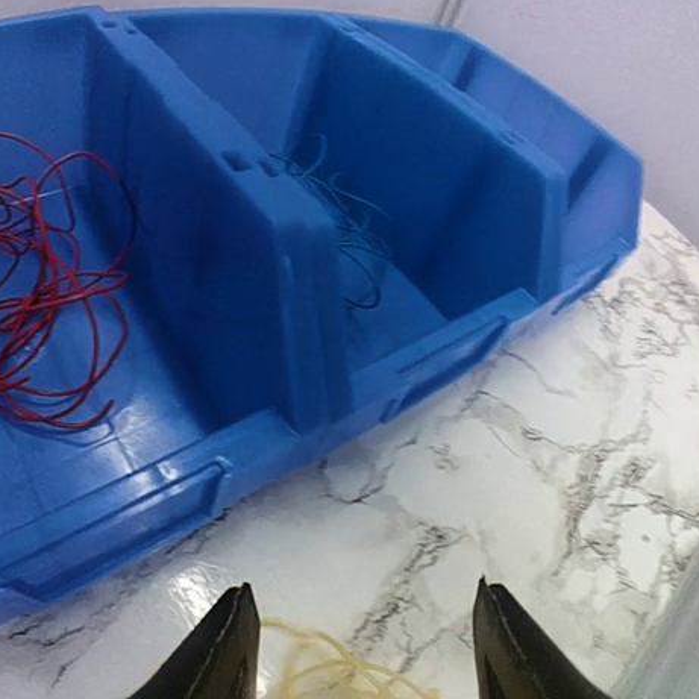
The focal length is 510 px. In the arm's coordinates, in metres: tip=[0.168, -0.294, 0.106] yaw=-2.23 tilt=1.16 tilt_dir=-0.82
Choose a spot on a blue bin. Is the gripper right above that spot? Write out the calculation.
Blue bin: pixel (249, 372)
Where the gripper would land: (279, 653)
Error right in the image ≈ -0.027 m
Error up in the image ≈ 0.083 m
Image right, in the arm's axes = (cos(yaw), sin(yaw)) = (cos(-2.23), sin(-2.23)) = (-0.612, -0.790)
Image up, in the arm's axes = (-sin(yaw), cos(yaw)) = (0.790, -0.612)
Move = error right × image right + error up × image up = -0.027 × (-0.612, -0.790) + 0.083 × (0.790, -0.612) = (0.082, -0.029) m
Target = tip + move = (0.168, -0.294) + (0.082, -0.029) = (0.250, -0.323) m
Length of the move = √(0.082² + (-0.029)²) = 0.087 m
Lined up (within 0.02 m)? 0.087 ≥ 0.02, so no
